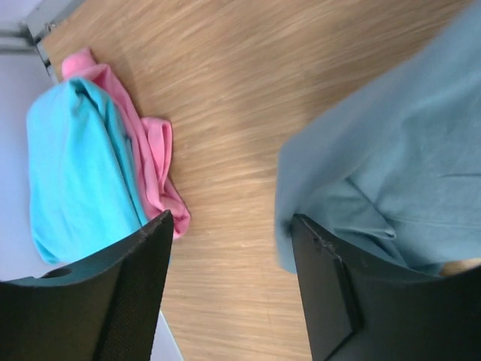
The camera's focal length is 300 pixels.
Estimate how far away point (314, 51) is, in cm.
20.8
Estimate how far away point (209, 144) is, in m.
0.28
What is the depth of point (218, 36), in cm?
23.8
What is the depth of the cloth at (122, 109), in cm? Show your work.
Physical size ≈ 21.0 cm
Edges: (85, 48), (189, 221)
Apparent size = √((189 - 85)² + (221 - 48)²) = 202 px
Depth = focal length × physical size / apparent size = 300 × 21.0 / 202 = 31.2 cm
